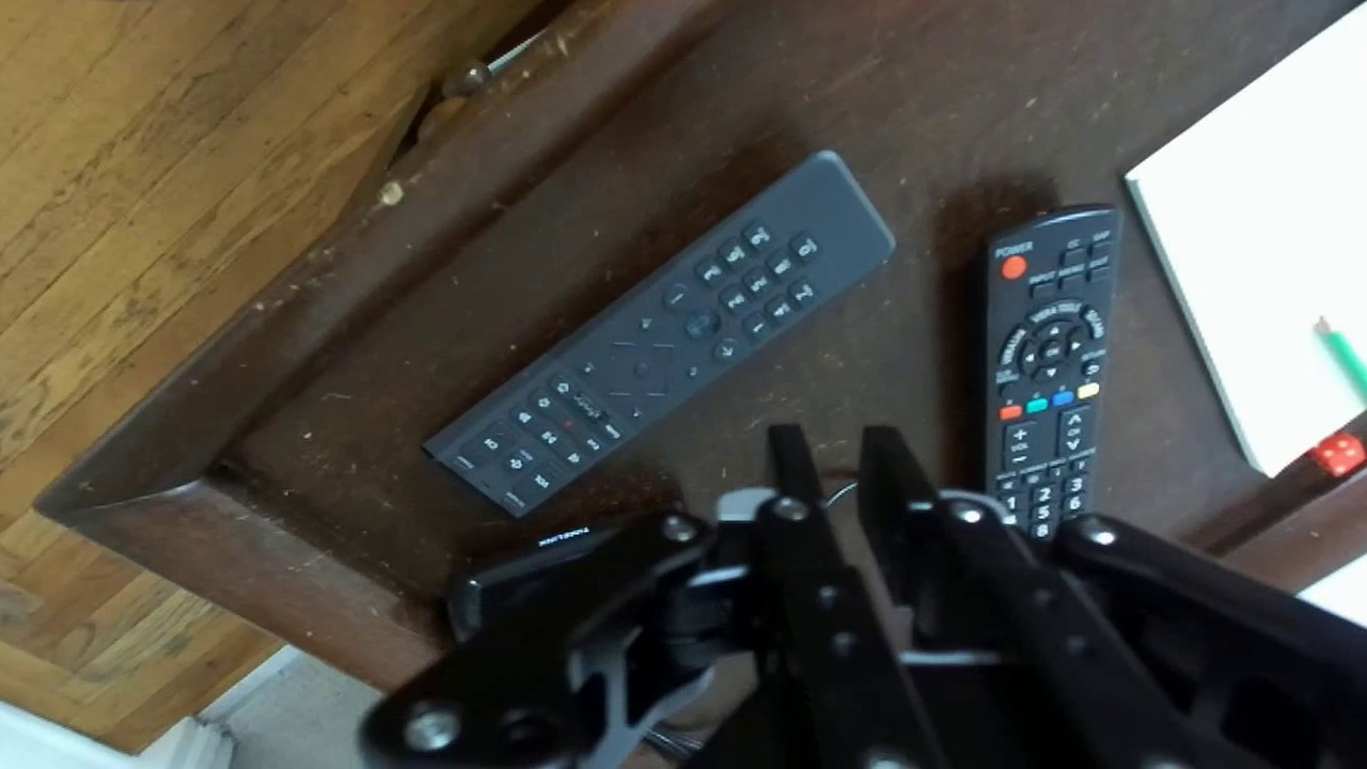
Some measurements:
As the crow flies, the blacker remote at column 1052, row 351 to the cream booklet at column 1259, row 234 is 3.9 inches.
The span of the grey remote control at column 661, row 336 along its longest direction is 6.7 inches.
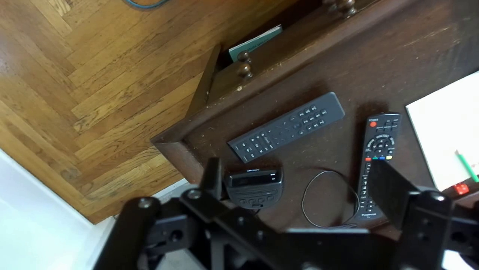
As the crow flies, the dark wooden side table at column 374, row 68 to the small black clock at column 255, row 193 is 10.1 inches.
